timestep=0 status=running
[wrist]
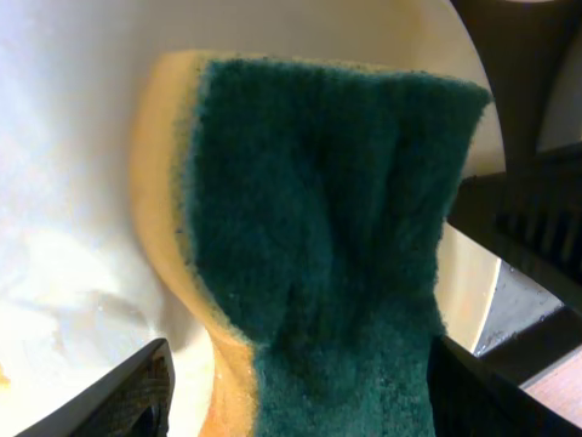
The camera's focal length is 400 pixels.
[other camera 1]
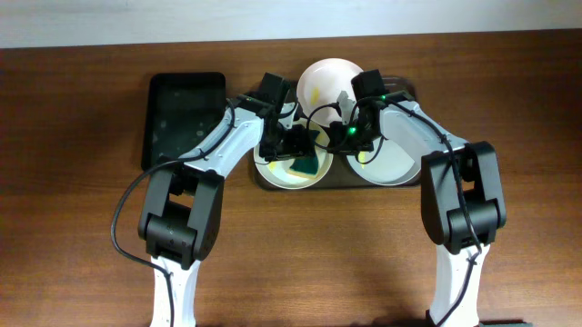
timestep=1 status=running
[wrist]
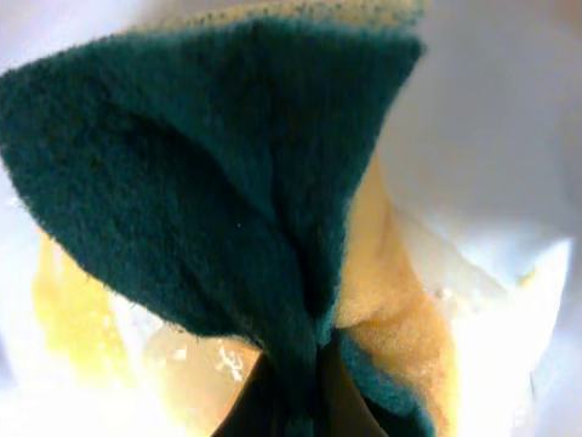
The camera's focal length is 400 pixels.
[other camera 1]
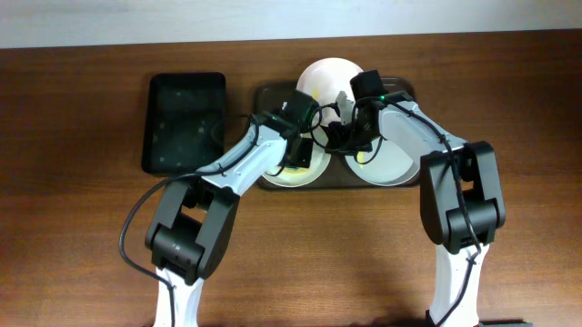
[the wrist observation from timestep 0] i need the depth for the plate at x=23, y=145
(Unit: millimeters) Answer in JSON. {"result_mm": 79}
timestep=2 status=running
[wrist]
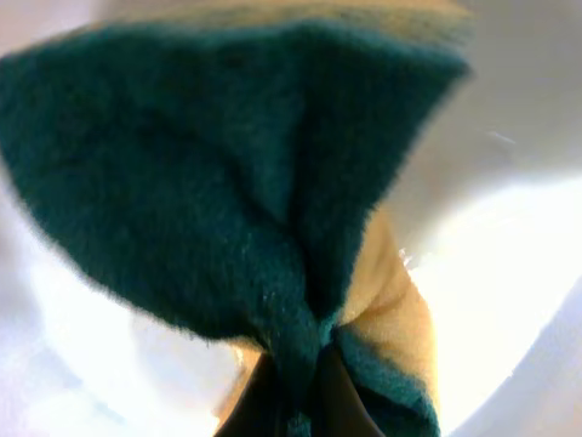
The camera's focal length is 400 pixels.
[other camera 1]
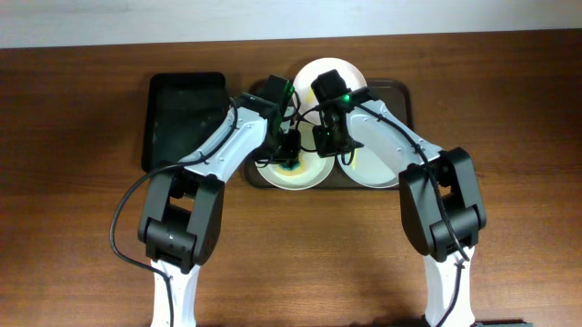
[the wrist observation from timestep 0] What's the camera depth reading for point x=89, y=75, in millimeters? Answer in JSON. {"result_mm": 81}
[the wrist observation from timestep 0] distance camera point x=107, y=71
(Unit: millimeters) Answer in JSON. {"result_mm": 82}
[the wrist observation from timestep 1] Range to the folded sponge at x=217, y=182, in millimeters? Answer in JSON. {"result_mm": 89}
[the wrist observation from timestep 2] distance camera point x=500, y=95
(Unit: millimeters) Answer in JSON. {"result_mm": 105}
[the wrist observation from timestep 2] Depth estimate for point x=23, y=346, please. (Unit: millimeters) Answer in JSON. {"result_mm": 103}
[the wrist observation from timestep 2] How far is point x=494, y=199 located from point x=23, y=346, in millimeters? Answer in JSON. {"result_mm": 136}
